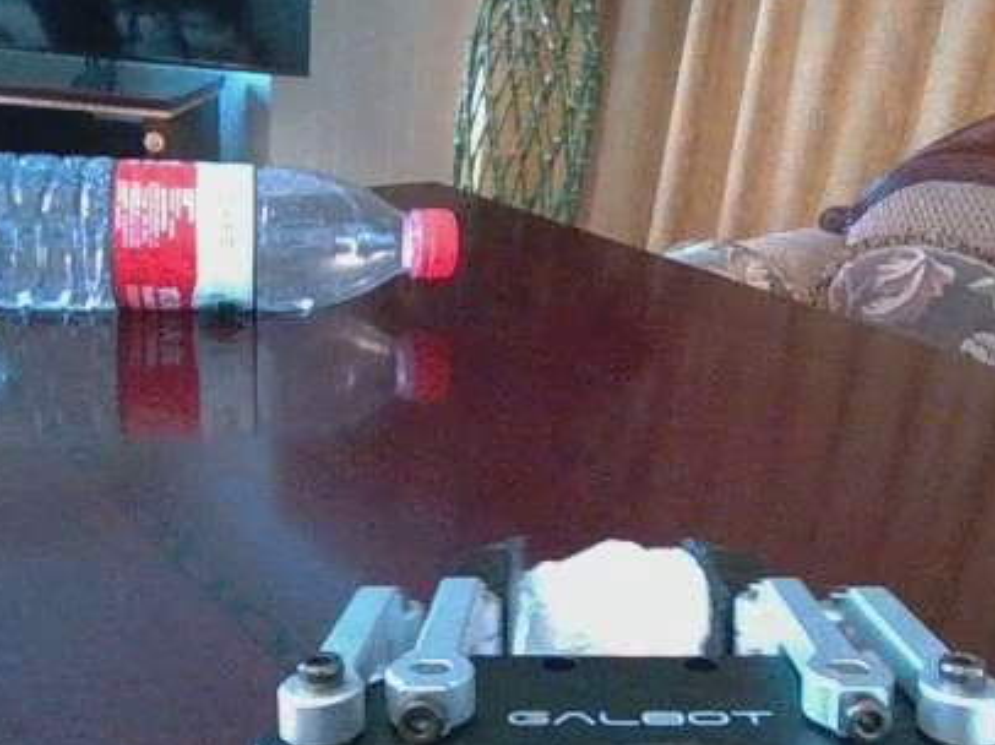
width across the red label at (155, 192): 3.1 cm
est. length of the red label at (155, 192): 6.0 cm
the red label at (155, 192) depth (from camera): 39.2 cm
